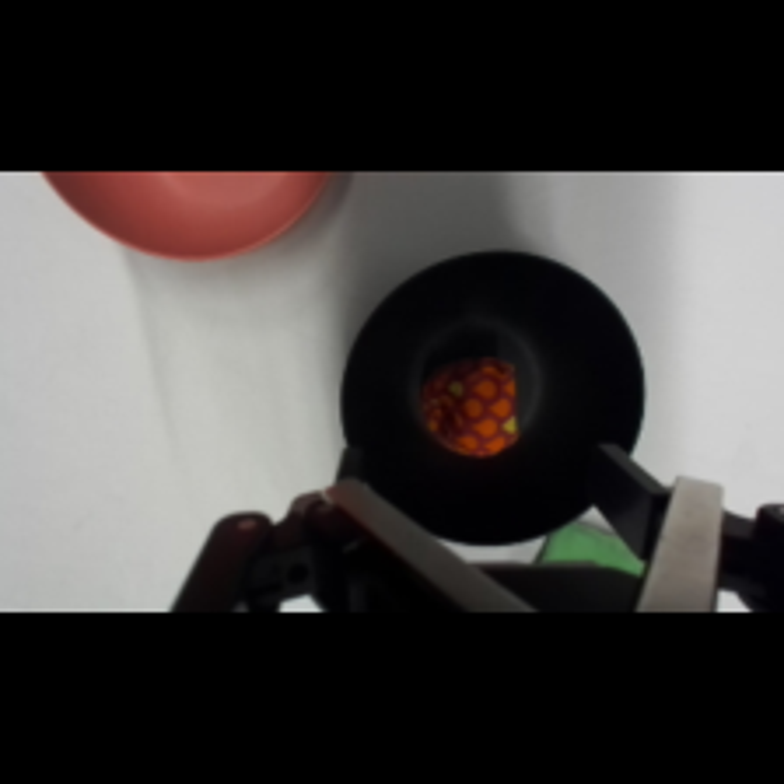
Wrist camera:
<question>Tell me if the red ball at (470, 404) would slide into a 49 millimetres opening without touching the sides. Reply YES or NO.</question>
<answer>NO</answer>
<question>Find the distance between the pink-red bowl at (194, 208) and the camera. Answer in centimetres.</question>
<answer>27.9 centimetres</answer>
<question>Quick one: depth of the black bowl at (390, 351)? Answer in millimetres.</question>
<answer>277 millimetres</answer>
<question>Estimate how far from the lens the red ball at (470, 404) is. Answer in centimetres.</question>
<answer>28.1 centimetres</answer>
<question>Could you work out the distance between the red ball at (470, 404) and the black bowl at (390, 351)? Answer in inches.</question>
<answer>2.5 inches</answer>
